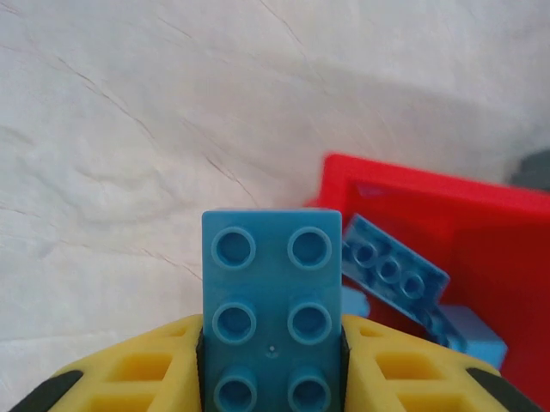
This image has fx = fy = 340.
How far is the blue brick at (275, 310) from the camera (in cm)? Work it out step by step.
True size ≈ 3.1 cm
Edges: (204, 310), (340, 310)
Apparent size = 340 - 204 = 136 px
Depth = focal length * true size / apparent size = 340 * 3.1 / 136 = 7.8 cm
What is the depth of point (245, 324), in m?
0.076
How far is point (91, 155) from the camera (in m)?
0.193
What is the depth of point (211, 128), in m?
0.204
